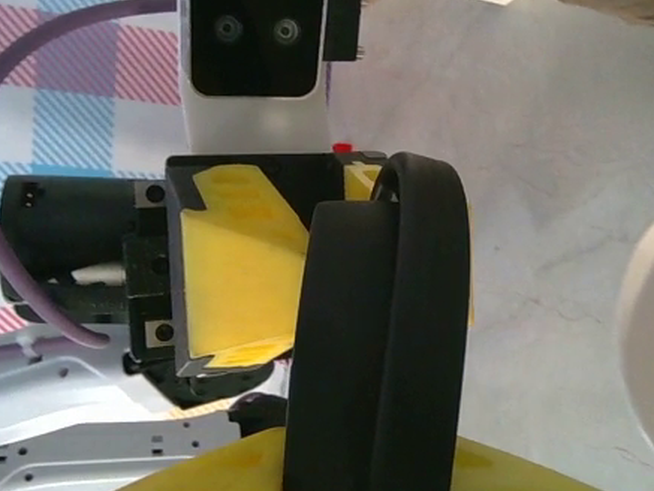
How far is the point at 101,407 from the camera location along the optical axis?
324 millimetres

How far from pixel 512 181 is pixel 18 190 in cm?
29.4

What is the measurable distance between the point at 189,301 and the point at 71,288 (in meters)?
0.137

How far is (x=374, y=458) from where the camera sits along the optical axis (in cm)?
7.0

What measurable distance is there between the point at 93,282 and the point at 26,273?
2.5 cm

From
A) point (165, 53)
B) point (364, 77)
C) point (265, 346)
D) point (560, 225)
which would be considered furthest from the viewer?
point (165, 53)

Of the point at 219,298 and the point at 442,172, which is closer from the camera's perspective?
the point at 442,172

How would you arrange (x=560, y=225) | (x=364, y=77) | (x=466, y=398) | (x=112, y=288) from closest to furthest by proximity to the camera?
1. (x=112, y=288)
2. (x=560, y=225)
3. (x=466, y=398)
4. (x=364, y=77)

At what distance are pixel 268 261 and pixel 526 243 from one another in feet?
0.958

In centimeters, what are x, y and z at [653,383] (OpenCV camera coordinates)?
(9.6, 4.1, 17.0)

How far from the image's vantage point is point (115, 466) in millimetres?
431

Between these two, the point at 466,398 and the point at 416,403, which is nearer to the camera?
the point at 416,403

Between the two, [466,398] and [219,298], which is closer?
[219,298]

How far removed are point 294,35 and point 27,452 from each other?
366 millimetres

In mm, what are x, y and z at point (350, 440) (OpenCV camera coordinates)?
(3, 24, 73)

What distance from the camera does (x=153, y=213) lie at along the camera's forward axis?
190 mm

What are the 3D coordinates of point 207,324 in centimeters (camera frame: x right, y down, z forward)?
(-2.6, 1.7, 13.0)

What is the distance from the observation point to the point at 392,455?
68 millimetres

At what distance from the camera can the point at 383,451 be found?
6.9 cm

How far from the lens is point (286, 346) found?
131mm

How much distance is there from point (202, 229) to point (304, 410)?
65mm

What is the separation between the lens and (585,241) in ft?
1.084

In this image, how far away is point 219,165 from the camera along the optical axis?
17.1 cm
